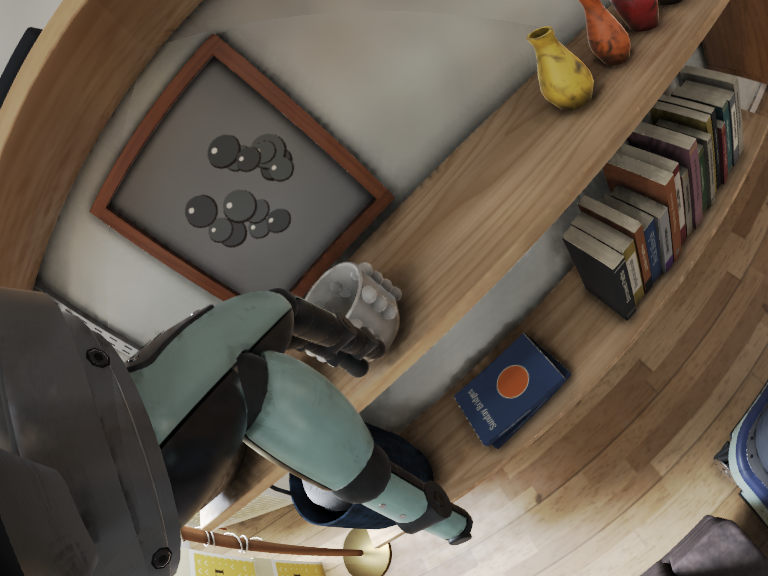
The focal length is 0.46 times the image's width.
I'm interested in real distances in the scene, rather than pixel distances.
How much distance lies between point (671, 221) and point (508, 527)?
0.975m

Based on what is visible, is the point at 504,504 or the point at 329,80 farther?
the point at 504,504

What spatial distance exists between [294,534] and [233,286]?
5.040ft

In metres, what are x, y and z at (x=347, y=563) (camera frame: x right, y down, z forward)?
(-0.150, 1.133, 1.137)

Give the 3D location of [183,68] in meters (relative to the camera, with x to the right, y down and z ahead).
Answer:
(-0.253, -0.277, 0.334)

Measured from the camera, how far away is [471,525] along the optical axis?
0.328ft

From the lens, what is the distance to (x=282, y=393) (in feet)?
0.236

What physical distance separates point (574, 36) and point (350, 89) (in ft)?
1.498

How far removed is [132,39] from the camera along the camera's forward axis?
226 mm

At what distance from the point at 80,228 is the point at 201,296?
234mm

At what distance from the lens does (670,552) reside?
431 millimetres

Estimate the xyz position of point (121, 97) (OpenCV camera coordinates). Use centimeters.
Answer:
(-33.5, -24.3, 31.6)

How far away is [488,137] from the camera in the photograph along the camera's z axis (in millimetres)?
477

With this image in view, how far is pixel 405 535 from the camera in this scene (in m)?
1.094

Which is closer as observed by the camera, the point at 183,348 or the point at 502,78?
the point at 183,348

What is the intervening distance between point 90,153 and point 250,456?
50.1 cm

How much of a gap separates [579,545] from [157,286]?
1208mm

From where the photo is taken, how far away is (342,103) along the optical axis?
44.7cm

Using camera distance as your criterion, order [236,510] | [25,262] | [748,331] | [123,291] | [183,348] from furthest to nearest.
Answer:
1. [748,331]
2. [123,291]
3. [236,510]
4. [25,262]
5. [183,348]

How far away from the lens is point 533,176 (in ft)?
1.222

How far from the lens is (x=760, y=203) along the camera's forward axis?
72.5 centimetres

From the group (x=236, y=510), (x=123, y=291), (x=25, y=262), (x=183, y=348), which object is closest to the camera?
(x=183, y=348)

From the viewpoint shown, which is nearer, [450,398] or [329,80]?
[329,80]
